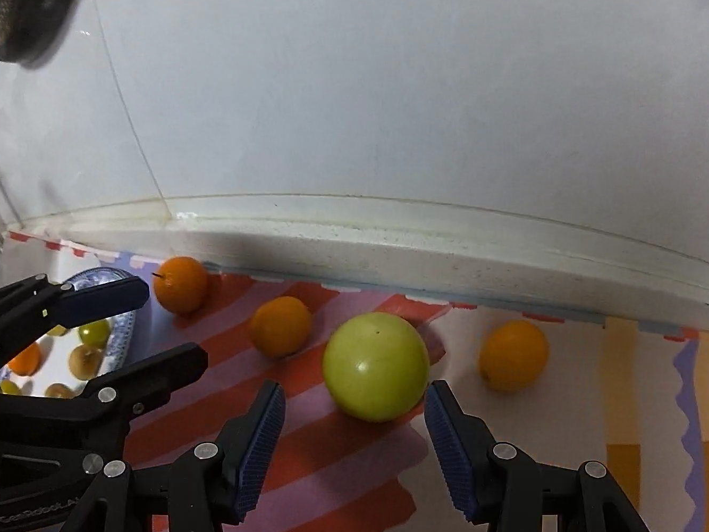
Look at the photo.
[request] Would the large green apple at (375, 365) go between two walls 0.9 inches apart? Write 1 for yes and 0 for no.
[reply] 0
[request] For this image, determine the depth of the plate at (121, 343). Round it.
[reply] 7 inches
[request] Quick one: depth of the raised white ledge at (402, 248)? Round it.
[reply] 7 inches
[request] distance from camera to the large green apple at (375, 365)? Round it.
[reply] 5 inches
